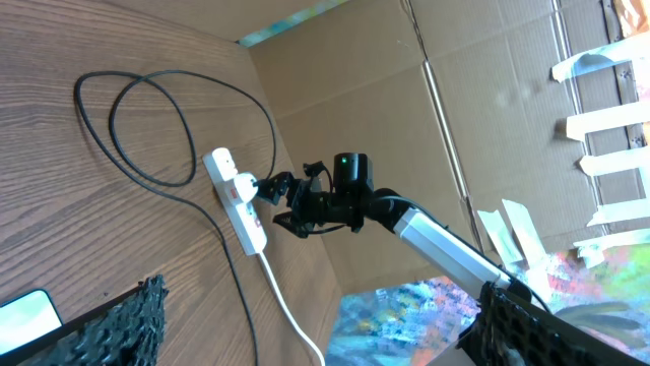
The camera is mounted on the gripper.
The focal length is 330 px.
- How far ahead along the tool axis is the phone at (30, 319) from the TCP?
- Looks like 0.128 m.
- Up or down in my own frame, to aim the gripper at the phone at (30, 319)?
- Move down.
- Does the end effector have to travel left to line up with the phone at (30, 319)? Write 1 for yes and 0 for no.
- 1
